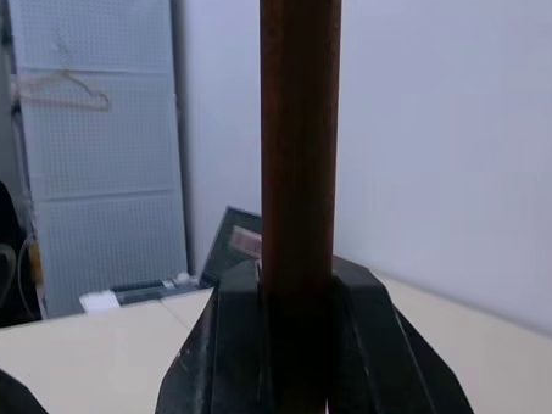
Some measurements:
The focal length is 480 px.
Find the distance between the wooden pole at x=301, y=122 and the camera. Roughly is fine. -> 0.07 m
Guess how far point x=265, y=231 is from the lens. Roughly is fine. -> 0.08 m
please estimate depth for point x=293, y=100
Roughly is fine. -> 0.07 m
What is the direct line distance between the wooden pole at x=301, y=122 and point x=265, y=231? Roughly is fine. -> 0.02 m
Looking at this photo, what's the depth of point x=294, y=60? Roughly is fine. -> 0.07 m
